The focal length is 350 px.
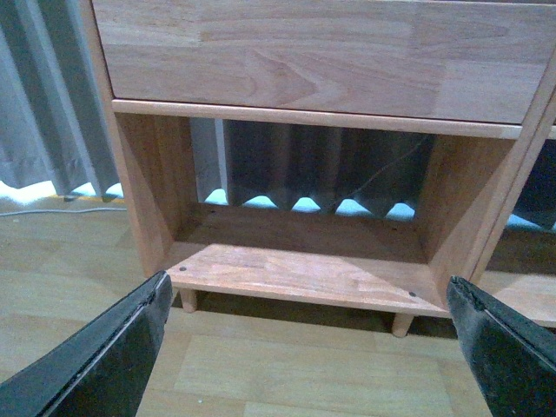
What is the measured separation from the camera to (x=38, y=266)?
87.2cm

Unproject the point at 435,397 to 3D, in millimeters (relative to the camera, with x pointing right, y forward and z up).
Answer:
(288, 627, -336)

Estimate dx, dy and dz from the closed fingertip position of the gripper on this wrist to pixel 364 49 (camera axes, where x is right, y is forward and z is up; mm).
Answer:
(91, 296, 211)

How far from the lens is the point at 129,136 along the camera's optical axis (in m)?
0.521

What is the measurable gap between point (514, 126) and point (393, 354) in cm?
48.9

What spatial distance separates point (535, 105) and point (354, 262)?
419mm

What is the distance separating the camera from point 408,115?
1.437 feet

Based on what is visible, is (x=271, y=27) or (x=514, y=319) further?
(x=271, y=27)

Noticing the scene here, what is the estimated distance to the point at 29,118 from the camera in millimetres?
918

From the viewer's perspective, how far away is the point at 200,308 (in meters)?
0.789

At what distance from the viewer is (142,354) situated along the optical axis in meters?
0.084

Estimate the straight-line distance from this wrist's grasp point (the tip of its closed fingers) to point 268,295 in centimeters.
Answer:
56.4

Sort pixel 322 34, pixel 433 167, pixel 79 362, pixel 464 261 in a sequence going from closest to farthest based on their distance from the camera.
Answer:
pixel 79 362 < pixel 322 34 < pixel 464 261 < pixel 433 167

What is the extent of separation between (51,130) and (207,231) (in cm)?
58.1

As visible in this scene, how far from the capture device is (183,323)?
0.751m

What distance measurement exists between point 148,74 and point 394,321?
0.630 metres

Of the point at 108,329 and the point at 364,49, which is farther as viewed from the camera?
the point at 364,49

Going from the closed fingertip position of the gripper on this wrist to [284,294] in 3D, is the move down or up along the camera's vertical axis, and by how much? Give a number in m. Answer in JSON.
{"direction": "down", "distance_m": 0.128}

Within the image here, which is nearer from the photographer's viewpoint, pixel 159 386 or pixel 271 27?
pixel 271 27

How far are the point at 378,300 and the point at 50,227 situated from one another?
928 mm

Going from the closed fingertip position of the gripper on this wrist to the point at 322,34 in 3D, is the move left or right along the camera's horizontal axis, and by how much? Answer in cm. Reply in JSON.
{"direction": "right", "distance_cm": 4.2}

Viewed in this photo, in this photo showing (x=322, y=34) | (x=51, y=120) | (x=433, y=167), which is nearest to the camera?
(x=322, y=34)

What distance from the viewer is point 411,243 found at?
2.532 feet

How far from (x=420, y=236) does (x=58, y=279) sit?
0.855m

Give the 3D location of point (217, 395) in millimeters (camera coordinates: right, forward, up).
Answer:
(-108, 622, -329)

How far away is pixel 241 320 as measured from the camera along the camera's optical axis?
76.5 centimetres

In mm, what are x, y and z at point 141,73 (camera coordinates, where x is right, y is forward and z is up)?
(-179, 451, 183)
